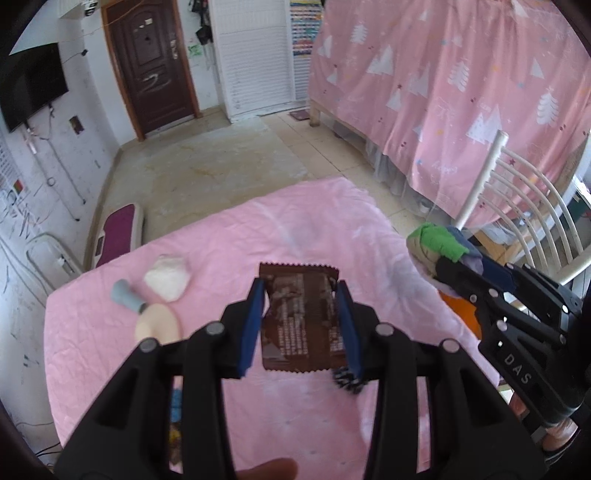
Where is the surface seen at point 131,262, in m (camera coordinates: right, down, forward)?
(-0.231, 0.040, 0.252)

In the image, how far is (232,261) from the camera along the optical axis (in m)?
0.247

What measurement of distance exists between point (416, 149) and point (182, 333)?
1252 millimetres

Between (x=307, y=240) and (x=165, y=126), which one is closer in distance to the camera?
(x=307, y=240)

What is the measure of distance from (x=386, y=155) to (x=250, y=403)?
140.7 centimetres

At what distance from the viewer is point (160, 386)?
0.052 metres

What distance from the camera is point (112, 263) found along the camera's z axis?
0.249m

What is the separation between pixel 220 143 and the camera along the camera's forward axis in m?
1.914

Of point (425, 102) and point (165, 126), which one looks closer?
point (425, 102)

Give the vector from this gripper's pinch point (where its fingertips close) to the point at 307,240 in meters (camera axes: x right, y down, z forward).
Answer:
(0.011, -0.027, 0.128)

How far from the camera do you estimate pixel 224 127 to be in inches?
83.62

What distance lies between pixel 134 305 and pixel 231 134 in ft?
7.016

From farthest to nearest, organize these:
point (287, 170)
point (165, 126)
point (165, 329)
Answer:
point (165, 126) → point (287, 170) → point (165, 329)

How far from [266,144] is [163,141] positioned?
1300 mm

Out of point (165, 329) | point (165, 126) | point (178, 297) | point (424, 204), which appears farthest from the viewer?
point (165, 126)

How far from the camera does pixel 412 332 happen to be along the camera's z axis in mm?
190

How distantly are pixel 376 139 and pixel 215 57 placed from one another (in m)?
1.773

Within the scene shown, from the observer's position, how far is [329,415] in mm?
145

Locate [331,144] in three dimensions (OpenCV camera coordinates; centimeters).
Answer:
(27.8, -74.3, 179.6)

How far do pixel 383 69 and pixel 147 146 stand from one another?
2.497 meters

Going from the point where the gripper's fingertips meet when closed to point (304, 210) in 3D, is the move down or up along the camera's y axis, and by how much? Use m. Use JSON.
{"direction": "up", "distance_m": 0.063}

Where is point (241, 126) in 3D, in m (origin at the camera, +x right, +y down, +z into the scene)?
(-0.584, -1.097, 2.110)

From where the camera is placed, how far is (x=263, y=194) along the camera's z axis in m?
1.443

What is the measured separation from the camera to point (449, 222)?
1014mm

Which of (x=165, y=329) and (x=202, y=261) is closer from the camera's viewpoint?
(x=165, y=329)

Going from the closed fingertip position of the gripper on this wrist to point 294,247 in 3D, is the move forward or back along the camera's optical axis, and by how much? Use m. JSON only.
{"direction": "forward", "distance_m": 0.125}

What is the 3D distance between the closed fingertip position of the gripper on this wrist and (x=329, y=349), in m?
0.041
